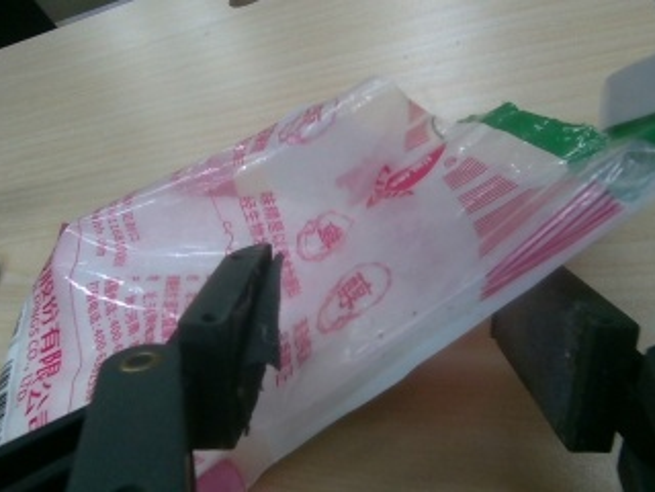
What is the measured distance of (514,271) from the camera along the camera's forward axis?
81 millimetres

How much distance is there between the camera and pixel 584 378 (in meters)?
0.07

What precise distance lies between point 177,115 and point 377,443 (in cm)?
23.8

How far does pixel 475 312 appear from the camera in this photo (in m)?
0.08

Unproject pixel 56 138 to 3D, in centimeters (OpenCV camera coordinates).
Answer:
(-20.0, -8.0, 33.4)

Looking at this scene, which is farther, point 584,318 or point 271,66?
point 271,66

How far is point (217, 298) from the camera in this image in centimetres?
7.8

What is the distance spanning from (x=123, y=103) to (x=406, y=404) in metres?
0.30

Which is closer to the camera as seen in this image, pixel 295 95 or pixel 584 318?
pixel 584 318

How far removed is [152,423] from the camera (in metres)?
0.06

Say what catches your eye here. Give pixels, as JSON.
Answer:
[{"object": "pink snack bag", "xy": [320, 255]}]

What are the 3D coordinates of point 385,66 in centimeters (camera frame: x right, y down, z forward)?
(3.1, -9.4, 23.2)

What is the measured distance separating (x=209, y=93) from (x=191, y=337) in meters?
0.25

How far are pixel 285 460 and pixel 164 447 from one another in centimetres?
9.0

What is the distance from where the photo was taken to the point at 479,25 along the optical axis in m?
0.22

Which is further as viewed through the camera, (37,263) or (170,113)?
(170,113)

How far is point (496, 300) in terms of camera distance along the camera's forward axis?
0.08 metres

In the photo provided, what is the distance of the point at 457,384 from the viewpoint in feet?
0.42
